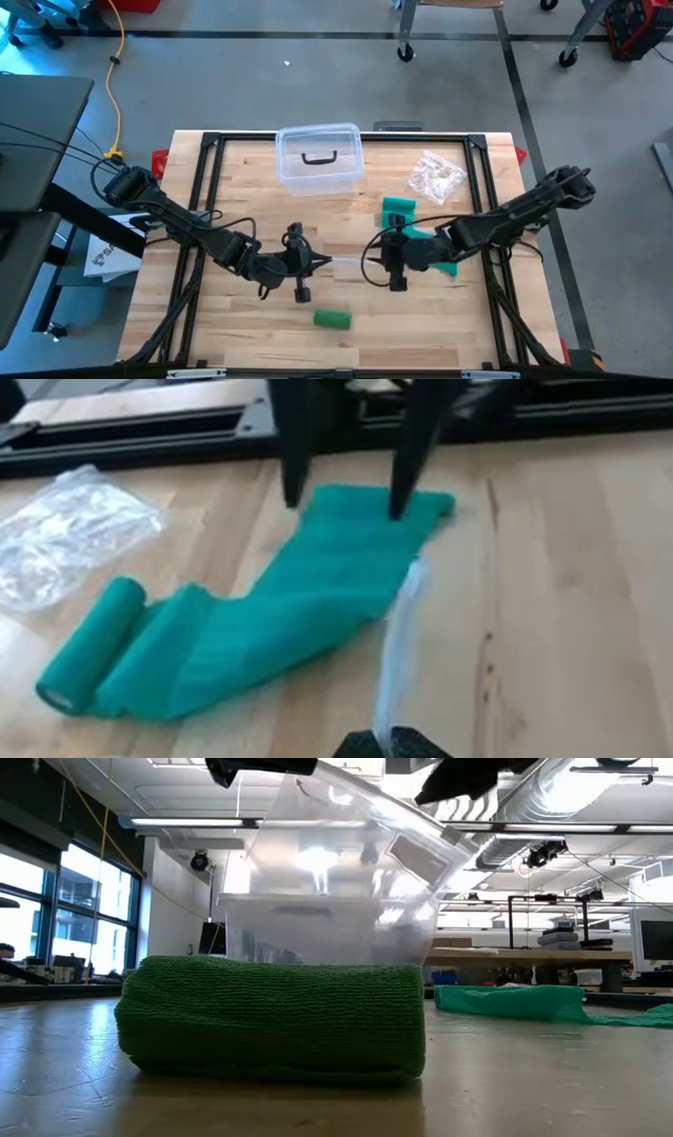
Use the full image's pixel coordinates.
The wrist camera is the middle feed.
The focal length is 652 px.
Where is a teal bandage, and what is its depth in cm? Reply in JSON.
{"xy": [253, 626], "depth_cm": 40.4}
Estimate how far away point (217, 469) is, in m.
0.60
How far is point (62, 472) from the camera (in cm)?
63.9
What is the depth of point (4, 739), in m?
0.41
